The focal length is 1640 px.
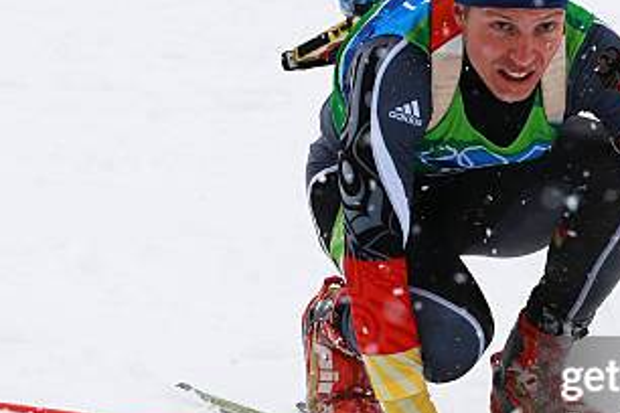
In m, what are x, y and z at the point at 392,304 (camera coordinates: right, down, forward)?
(0.20, 0.24, 4.01)

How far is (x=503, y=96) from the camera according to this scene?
4.01m

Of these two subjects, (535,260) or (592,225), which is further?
(535,260)

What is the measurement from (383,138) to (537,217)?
0.71 m

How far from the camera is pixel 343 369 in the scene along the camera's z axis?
4.70 meters

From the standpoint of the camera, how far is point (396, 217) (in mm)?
4043

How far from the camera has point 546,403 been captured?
460 centimetres

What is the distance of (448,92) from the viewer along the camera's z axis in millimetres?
4048

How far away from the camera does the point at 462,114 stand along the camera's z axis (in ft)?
13.5

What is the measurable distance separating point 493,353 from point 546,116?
113 cm

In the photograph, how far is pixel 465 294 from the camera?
4355mm

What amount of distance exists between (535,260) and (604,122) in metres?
2.27

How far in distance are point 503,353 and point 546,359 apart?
0.16 m

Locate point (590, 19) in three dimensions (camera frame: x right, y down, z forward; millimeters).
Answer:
(711, -476, 4138)

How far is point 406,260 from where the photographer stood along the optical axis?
423 cm

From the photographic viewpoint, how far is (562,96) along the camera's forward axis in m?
4.13

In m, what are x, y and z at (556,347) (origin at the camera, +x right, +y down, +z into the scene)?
(0.70, 0.40, 4.60)

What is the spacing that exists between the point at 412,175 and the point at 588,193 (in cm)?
59

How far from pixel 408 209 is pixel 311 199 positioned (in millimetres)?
699
